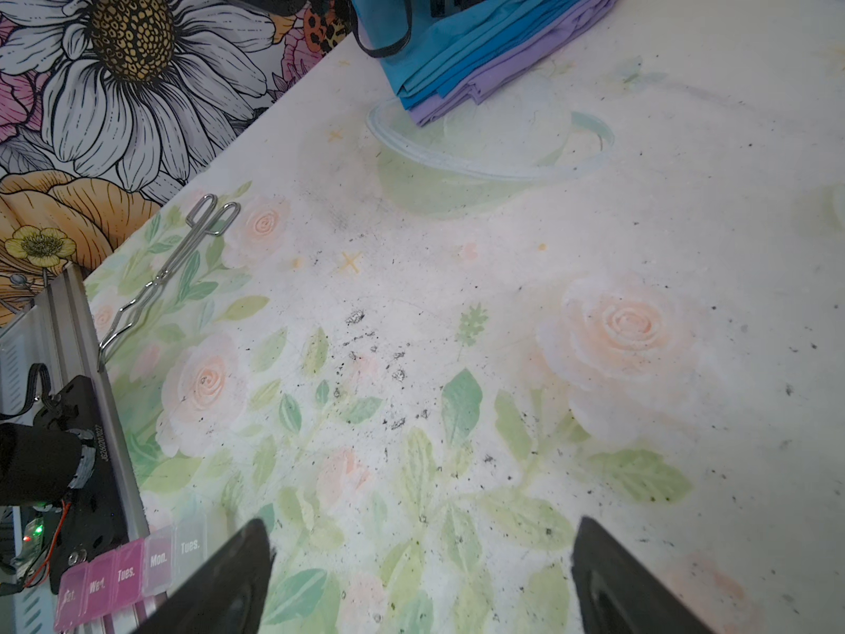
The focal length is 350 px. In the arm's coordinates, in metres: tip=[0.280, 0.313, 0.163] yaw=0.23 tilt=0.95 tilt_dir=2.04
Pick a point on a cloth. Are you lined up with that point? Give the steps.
Cloth: at (506, 67)
Going straight down, the gripper lands at: (493, 524)
Offset right in the picture ≈ 0.052 m
Offset up in the picture ≈ 0.385 m
Picture right, in the arm's axes = (cos(yaw), sin(yaw)) = (cos(0.23), sin(0.23)) = (0.974, 0.228)
Picture up, in the arm's axes = (-sin(yaw), cos(yaw)) = (-0.228, 0.974)
Move = offset right × picture right + offset up × picture up = 0.052 × (0.974, 0.228) + 0.385 × (-0.228, 0.974) = (-0.037, 0.387) m
Goal = tip + move = (0.280, 0.313) + (-0.037, 0.387) = (0.243, 0.700) m
Length of the move = √((-0.037)² + 0.387²) = 0.389 m
Lined up (within 0.02 m)? 0.389 ≥ 0.02, so no
